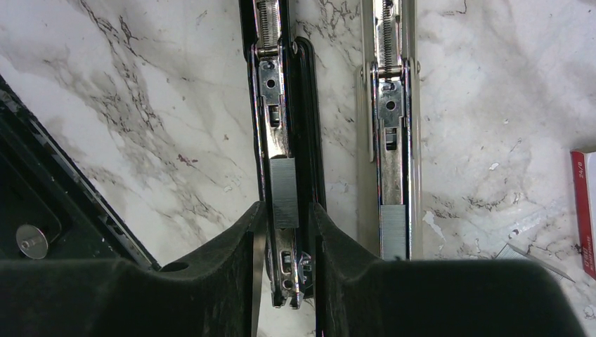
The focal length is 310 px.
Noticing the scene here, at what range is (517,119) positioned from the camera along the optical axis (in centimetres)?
15.3

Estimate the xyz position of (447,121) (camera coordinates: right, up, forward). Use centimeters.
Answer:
(7.8, 2.6, 16.0)

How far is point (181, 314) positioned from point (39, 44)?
0.806 feet

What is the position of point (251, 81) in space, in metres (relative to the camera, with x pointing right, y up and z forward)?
(-0.024, 0.044, 0.152)

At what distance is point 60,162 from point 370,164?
22.7 centimetres

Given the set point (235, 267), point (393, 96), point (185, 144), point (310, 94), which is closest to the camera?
point (235, 267)

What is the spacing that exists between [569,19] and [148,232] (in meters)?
0.273

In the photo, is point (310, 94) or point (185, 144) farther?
point (185, 144)

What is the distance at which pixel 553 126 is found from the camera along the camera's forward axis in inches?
5.91

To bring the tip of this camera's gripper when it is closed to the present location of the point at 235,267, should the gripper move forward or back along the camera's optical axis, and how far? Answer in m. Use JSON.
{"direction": "back", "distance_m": 0.076}

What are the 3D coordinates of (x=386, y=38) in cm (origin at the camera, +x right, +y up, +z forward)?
(3.9, 5.8, 13.4)

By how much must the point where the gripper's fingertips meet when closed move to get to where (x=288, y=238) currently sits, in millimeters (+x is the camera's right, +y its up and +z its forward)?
(-1, -17, 10)

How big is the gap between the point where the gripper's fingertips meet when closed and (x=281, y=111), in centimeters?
4.8

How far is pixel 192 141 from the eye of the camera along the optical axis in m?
0.196

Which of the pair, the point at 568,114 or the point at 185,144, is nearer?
the point at 568,114

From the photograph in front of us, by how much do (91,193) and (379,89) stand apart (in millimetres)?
219

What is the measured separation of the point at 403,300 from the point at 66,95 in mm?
256

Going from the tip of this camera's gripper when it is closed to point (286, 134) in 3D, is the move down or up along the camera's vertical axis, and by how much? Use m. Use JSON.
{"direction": "up", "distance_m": 0.037}

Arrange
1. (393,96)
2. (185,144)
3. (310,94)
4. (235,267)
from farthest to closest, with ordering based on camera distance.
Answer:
(185,144)
(310,94)
(393,96)
(235,267)

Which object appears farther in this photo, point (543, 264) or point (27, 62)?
point (27, 62)

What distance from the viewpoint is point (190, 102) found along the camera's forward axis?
0.190 meters

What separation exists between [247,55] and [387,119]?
0.074 metres

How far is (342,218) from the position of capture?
0.610ft

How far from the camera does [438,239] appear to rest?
17.6 cm

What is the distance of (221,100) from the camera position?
185mm

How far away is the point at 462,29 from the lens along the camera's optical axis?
149 millimetres

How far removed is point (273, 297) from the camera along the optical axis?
0.540ft
